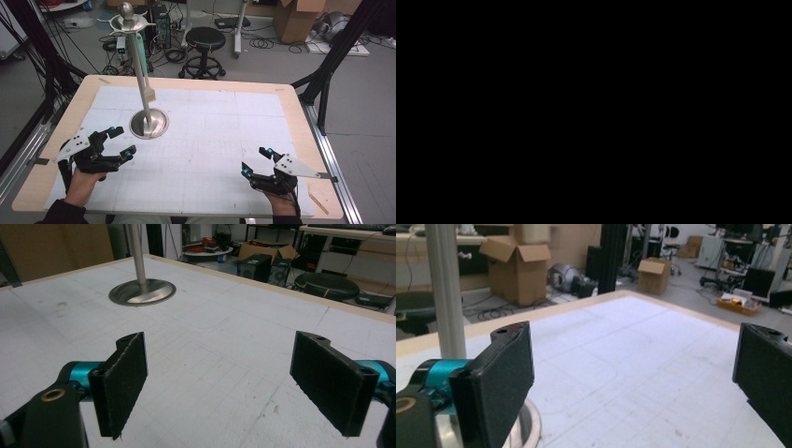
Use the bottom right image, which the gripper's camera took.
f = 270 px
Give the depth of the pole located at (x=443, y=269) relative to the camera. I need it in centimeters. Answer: Along the camera's viewing axis, the pole located at (x=443, y=269) is 19.6 centimeters out.
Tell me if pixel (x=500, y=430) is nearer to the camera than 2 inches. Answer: no
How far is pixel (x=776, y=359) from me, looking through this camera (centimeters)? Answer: In camera coordinates, pixel (x=776, y=359) has a depth of 7.5 centimeters.
